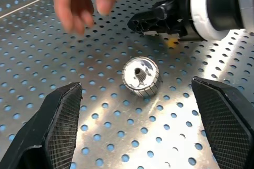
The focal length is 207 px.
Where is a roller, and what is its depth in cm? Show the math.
Location: (141, 77)
Edges: (138, 57), (142, 96)
Apparent span = √((142 - 138)² + (96 - 57)²) = 39 px
Actual span ≈ 4.2 cm
Distance = focal length × actual span / apparent span = 207 × 4.2 / 39 = 22.3 cm
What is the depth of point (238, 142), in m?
0.066
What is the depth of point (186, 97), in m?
0.217
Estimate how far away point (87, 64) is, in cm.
25.7
